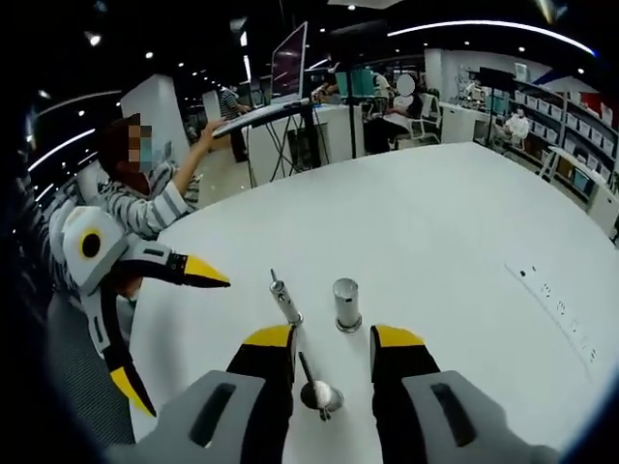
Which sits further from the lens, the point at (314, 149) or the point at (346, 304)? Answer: The point at (314, 149).
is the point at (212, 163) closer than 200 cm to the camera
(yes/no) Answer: No.
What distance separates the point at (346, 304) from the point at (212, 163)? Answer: 434.7 cm.
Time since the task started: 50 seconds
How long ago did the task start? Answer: 50 seconds ago.
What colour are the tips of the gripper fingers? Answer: The tips are yellow.
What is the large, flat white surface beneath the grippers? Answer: A table top.
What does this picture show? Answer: A wide-angle view of robot grippers over a white table with a few small metal parts on it, in a busy workspace with people in the background.
